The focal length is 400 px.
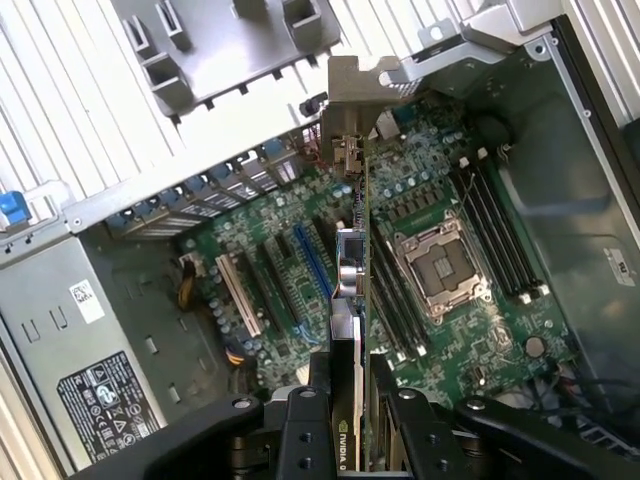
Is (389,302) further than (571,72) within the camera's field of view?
Yes

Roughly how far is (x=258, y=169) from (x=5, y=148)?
12.35 inches

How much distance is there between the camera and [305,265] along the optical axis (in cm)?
39.7

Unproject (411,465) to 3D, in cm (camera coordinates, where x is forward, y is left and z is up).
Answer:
(8.1, -1.9, -4.6)

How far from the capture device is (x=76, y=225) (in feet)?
0.809

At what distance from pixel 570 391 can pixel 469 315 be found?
0.443 feet

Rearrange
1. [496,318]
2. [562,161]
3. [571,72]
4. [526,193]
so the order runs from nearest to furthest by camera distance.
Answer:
[571,72] < [562,161] < [526,193] < [496,318]

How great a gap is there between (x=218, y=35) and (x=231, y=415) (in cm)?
41.0

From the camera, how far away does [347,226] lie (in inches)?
15.03

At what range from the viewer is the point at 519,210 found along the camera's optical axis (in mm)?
393

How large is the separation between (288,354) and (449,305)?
0.556 feet

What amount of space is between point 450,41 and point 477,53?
20 millimetres

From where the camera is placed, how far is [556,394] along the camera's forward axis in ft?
1.334

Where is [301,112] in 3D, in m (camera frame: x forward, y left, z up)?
(0.245, 0.012, 0.082)

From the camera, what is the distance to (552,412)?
39.8cm

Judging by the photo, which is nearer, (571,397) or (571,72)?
(571,72)

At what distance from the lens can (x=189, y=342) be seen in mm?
340

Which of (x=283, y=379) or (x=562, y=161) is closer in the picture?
(x=562, y=161)

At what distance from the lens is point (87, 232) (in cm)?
26.2

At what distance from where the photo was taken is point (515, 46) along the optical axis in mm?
250

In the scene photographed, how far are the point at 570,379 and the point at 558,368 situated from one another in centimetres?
2.2

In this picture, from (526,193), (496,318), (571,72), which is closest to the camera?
(571,72)

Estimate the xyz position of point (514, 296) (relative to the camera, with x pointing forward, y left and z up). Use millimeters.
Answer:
(389, -192, -52)
